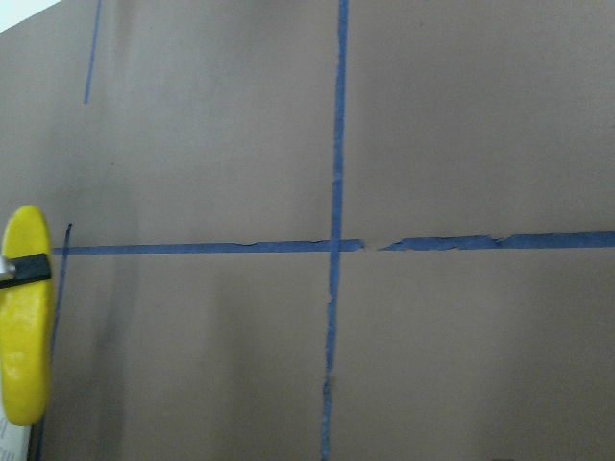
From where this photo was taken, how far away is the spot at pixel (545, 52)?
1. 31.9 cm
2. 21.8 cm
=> 1
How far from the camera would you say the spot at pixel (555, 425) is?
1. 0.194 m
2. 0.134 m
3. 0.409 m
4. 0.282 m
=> 4
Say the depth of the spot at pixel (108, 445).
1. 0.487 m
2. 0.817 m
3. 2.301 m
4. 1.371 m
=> 1
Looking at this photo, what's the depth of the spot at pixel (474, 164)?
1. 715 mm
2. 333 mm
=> 2
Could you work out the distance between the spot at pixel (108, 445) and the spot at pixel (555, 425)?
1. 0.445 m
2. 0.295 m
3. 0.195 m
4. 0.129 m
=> 1
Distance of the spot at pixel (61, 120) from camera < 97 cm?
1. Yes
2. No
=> 1
